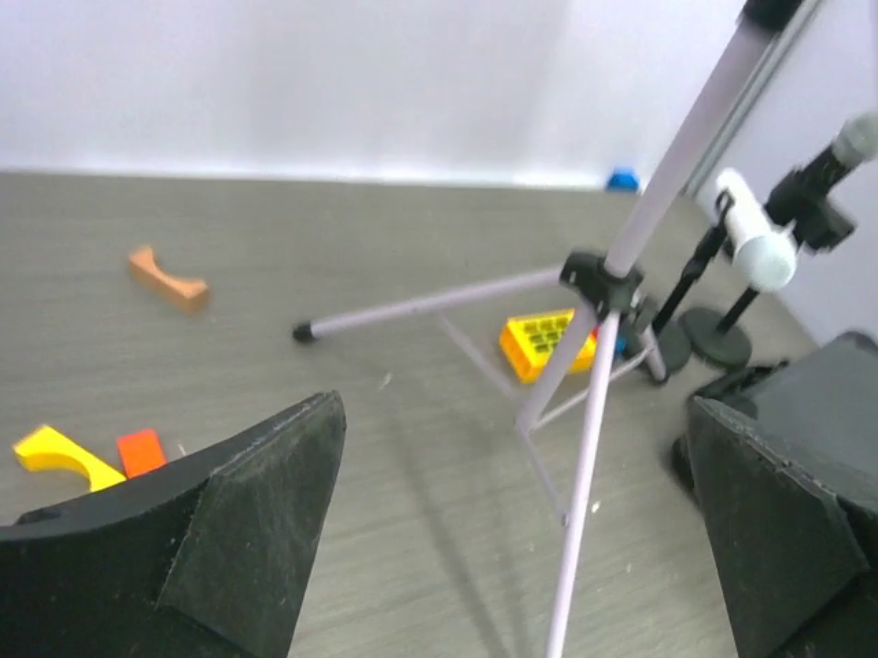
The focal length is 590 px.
1. If the image were flipped so that left becomes right, which side of the yellow block at column 50, row 451 would the white microphone at column 764, row 259 be on, left or right?
[A] left
[B] right
A
2. Is the yellow block at column 50, row 451's pixel column index in the image lower than the white microphone at column 764, row 259's?
[A] no
[B] yes
B
